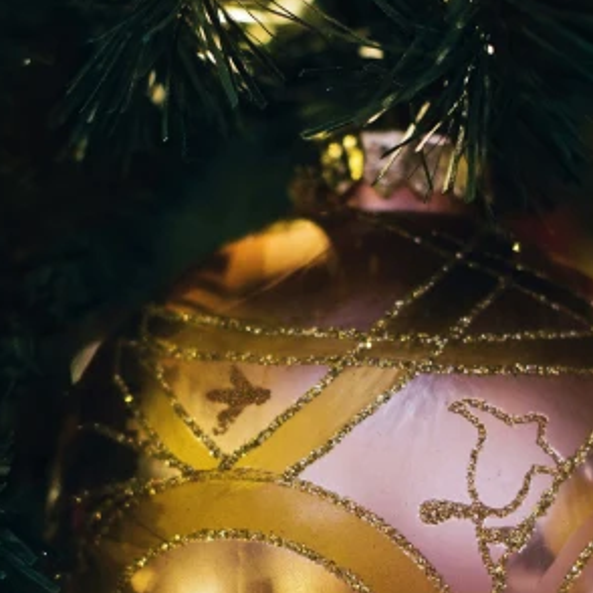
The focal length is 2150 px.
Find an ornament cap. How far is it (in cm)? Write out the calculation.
Location: (400, 172)
Edge pixels: (331, 160), (464, 182)
Size in pixels = sqrt((464 - 331)**2 + (182 - 160)**2) = 135 px
True size ~ 1.7 cm
Distance from the camera = focal length * true size / size in pixels = 2150 * 1.7 / 135 = 27.1 cm
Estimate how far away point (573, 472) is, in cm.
24.9
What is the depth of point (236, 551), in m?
0.25
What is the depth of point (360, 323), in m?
0.25
